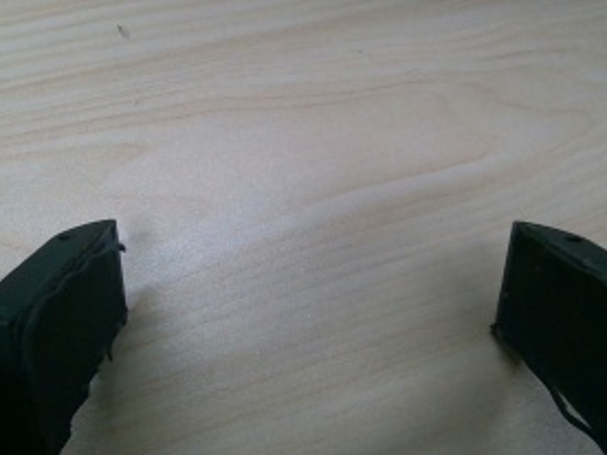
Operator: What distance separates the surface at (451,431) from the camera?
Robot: 9.9 centimetres
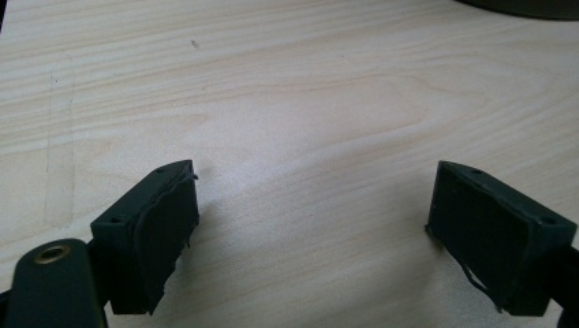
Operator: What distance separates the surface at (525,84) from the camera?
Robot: 13.1 centimetres
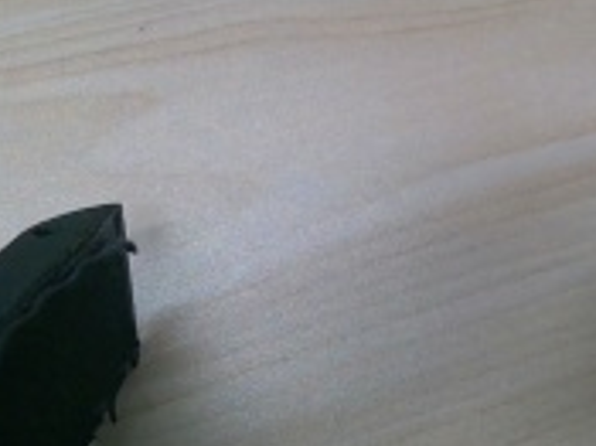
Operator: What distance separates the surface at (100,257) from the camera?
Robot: 8.5 centimetres
